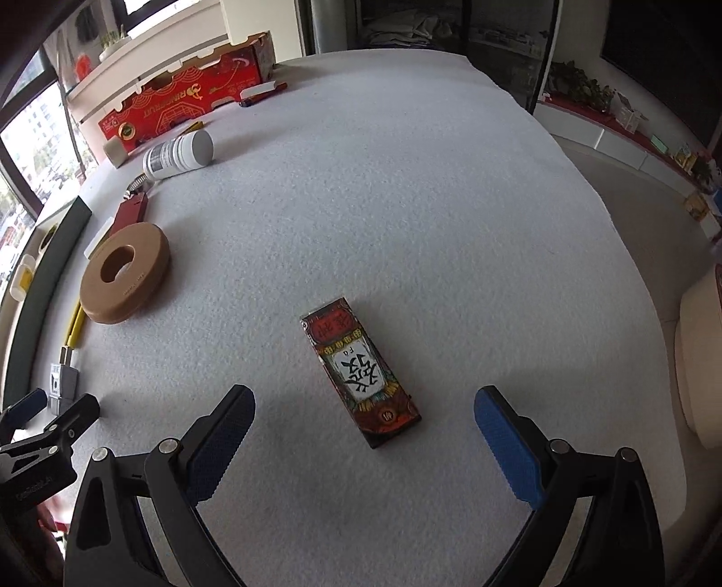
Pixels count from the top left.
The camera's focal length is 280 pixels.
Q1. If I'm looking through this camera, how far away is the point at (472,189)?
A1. About 176mm.

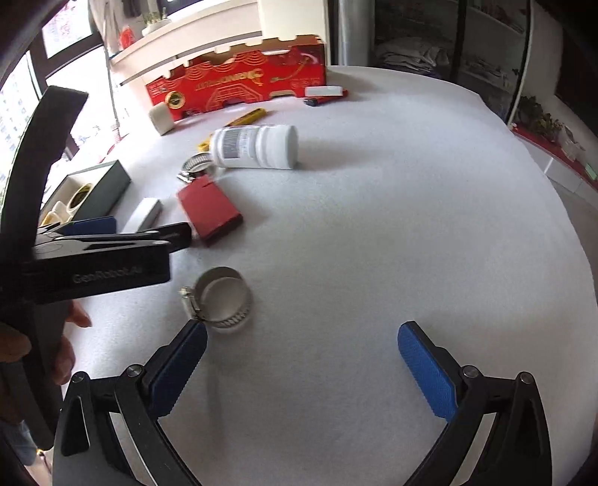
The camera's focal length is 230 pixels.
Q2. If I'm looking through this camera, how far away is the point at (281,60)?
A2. About 234mm.

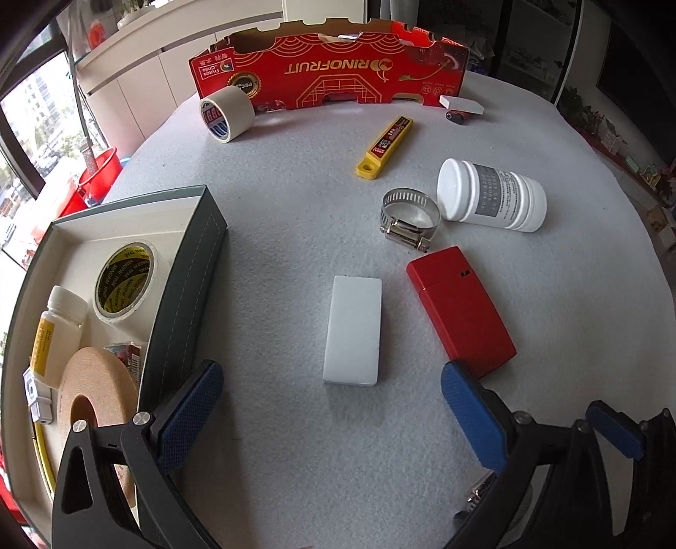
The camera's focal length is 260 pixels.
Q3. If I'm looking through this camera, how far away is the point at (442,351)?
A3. About 115mm.

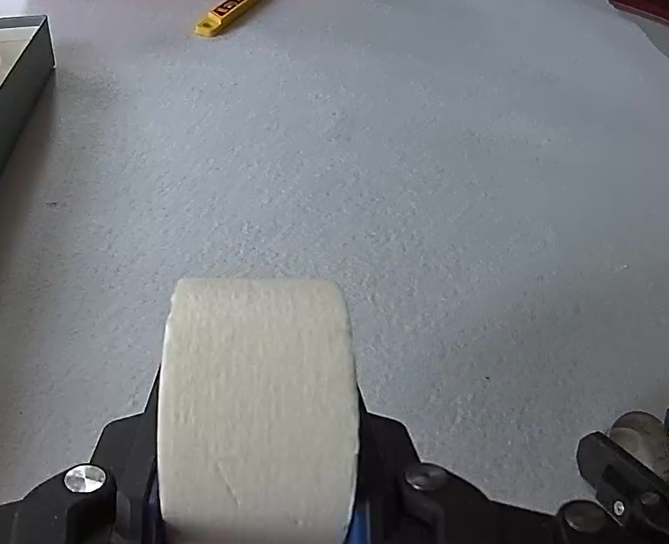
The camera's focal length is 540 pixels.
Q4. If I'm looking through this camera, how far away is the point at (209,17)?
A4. About 337mm.

